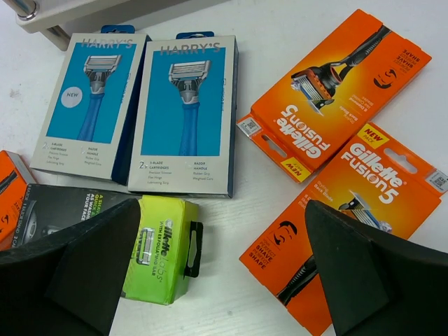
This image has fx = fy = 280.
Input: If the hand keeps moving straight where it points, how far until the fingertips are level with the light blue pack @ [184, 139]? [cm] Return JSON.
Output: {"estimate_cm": 13.7}
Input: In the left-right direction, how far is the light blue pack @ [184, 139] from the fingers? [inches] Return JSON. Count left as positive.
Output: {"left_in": 1.5}
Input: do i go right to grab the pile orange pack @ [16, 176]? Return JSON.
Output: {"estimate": false}
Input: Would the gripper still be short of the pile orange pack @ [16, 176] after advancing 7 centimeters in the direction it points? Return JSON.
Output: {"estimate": true}
